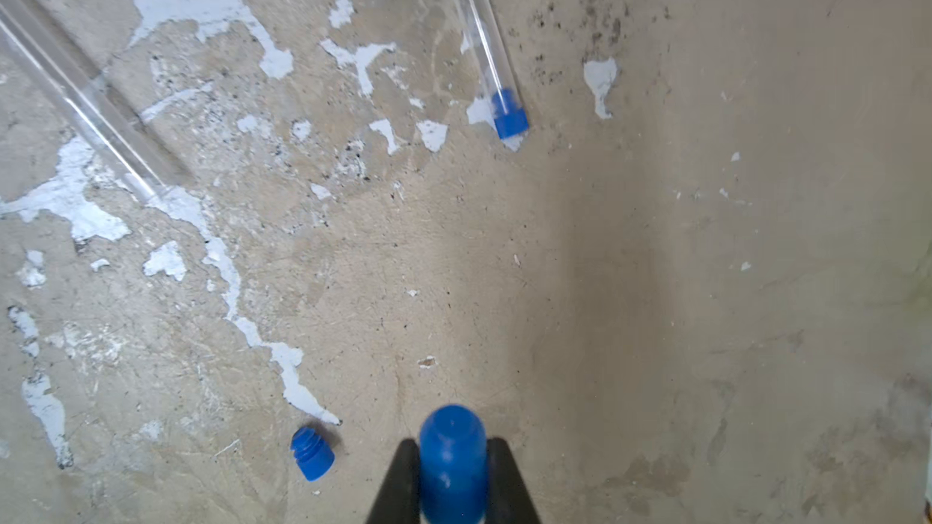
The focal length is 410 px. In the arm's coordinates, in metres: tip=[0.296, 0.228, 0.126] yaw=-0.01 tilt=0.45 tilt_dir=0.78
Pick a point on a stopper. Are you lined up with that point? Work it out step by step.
Stopper: pixel (453, 473)
Going straight down, the gripper lands at: (450, 463)
Error right in the picture: about -0.004 m
Error up in the picture: about 0.009 m (measured parallel to the ground, though from here the point appears below the landing spot)
Picture right, in the arm's axes = (cos(yaw), sin(yaw)) = (cos(-0.01), sin(-0.01)) = (1.000, -0.010)
Picture up, in the arm's axes = (-sin(yaw), cos(yaw)) = (0.010, 1.000)
Move = error right * picture right + error up * picture up = -0.004 * (1.000, -0.010) + 0.009 * (0.010, 1.000) = (-0.004, 0.009) m
New position = tip + move = (0.296, 0.228) + (-0.004, 0.009) = (0.292, 0.237) m
Distance to move = sqrt((-0.004)^2 + 0.009^2) = 0.010 m
Lined up (within 0.02 m)? 0.010 < 0.02, so yes
